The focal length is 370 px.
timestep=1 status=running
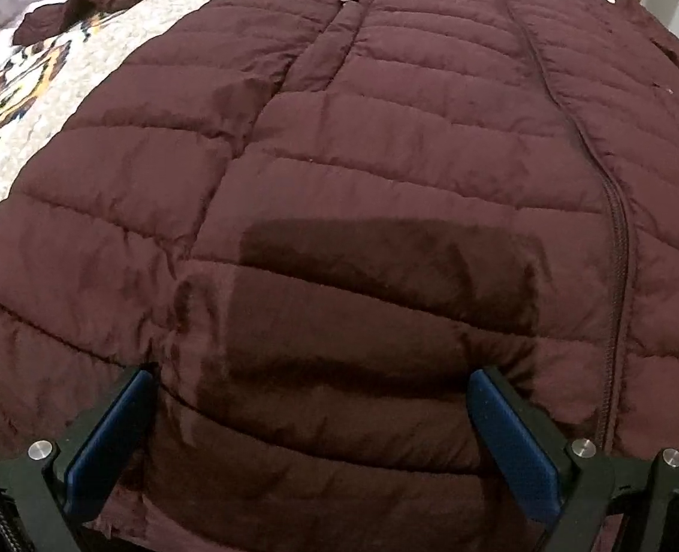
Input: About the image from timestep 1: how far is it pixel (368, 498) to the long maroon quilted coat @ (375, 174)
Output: Roughly 103 mm in a straight line.
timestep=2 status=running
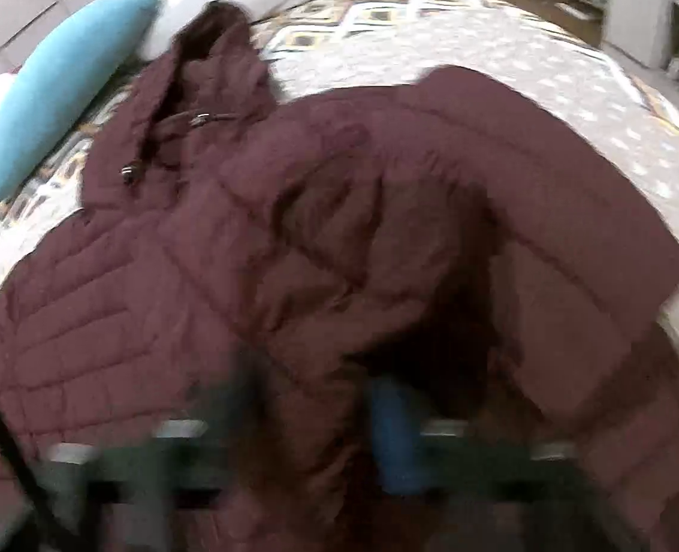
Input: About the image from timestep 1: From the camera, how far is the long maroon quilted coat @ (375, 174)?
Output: Roughly 125 mm from the viewpoint.
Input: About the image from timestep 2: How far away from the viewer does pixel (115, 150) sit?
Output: I'd estimate 270 mm.
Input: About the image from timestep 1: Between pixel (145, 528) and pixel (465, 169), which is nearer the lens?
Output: Pretty sure it's pixel (145, 528).
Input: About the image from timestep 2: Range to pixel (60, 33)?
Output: Close to 370 mm.
